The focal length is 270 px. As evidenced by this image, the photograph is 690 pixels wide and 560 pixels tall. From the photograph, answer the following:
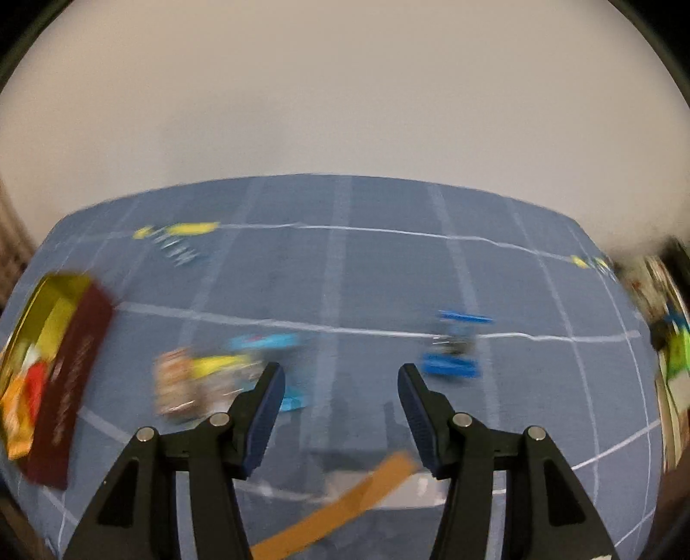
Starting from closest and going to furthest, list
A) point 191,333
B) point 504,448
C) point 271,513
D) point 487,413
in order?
point 504,448
point 271,513
point 487,413
point 191,333

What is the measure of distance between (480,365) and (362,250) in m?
0.148

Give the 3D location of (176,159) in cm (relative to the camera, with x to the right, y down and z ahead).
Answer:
(-26.6, -22.4, 32.6)

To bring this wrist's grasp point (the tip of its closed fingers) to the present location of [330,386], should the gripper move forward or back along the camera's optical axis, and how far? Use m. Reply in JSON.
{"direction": "forward", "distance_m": 0.041}

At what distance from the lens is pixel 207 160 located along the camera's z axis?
1.096ft

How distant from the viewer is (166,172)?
1.128 ft

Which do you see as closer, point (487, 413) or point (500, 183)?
point (487, 413)

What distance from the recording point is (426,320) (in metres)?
0.201

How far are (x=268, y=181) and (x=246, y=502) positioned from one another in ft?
1.200

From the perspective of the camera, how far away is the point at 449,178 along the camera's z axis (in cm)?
33.3

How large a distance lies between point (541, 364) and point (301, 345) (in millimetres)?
199

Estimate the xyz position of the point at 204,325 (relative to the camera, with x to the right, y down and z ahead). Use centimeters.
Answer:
(-11.3, 2.4, 19.9)

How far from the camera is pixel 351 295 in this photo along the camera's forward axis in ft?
0.712

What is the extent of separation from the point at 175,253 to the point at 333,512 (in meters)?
0.288

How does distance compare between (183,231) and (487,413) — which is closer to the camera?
(487,413)

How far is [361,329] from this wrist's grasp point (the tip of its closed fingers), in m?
0.071

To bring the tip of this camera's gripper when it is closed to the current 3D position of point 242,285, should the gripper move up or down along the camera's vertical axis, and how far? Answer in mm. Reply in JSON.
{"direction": "up", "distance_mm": 47}

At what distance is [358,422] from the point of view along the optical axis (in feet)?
0.510

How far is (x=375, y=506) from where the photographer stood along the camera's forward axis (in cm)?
12.1

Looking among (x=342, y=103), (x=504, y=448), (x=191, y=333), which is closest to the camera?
(x=504, y=448)

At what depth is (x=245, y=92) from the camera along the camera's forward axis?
0.256 metres

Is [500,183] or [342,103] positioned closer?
[342,103]

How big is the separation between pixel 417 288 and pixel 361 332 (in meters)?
0.066

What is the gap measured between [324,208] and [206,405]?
237mm

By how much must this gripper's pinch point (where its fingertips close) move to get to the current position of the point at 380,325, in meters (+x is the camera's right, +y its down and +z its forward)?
(0.029, -0.015, 0.070)

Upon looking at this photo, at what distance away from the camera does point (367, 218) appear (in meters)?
0.280

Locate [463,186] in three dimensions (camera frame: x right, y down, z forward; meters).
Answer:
(0.182, -0.164, 0.337)
